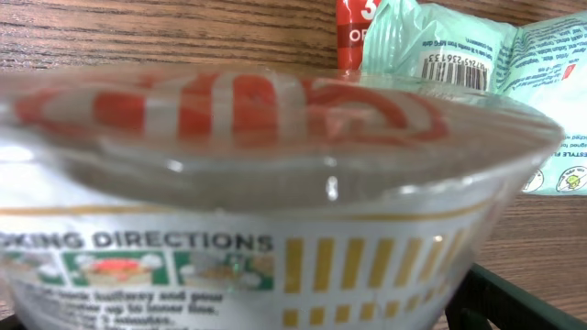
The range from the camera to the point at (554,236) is 0.18 m.
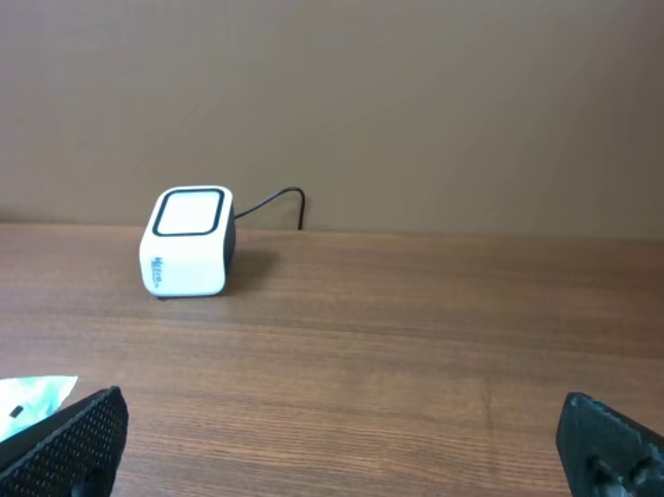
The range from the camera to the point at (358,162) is 0.59 m.
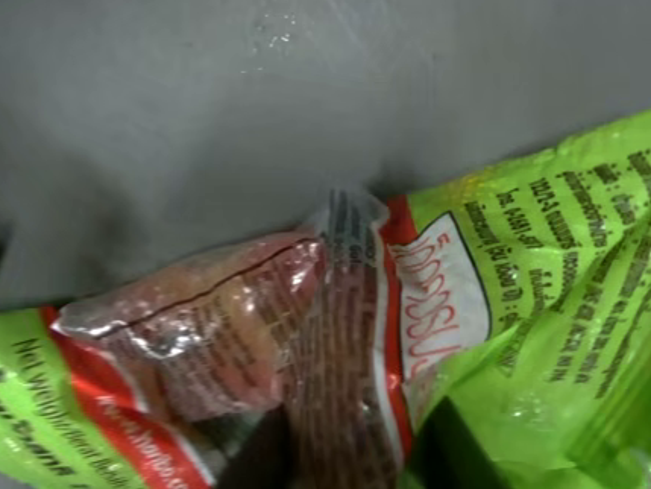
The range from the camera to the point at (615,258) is 0.10 m.
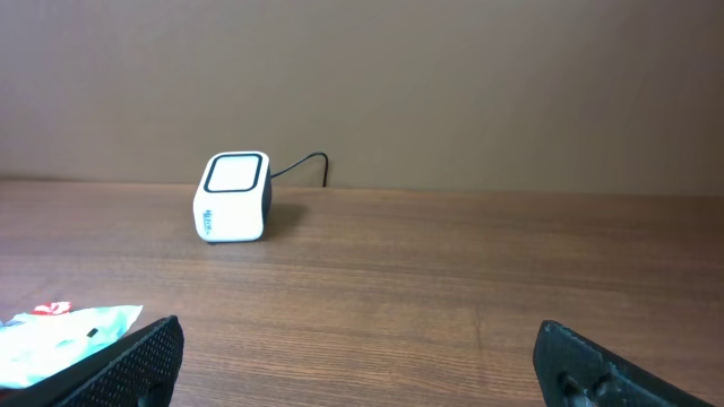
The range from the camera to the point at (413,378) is 0.29 m.
